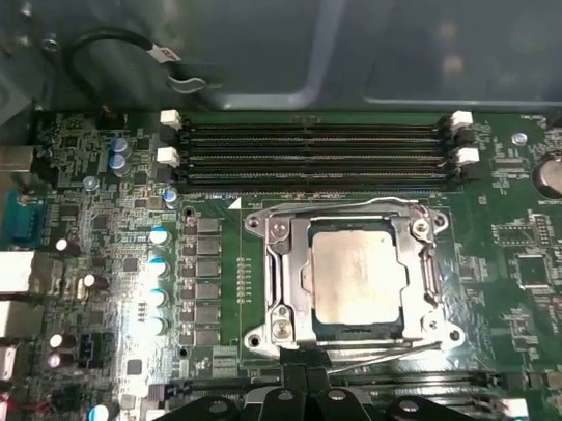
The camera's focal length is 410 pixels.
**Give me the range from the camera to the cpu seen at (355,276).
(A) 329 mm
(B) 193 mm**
B

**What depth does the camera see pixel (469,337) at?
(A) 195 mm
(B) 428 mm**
A

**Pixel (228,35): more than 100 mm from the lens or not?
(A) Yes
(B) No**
A

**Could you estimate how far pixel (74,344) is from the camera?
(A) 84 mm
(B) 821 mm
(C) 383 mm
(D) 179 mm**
D

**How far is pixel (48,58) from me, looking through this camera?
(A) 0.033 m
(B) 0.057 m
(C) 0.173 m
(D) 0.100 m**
C

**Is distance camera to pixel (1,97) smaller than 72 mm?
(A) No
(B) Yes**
A

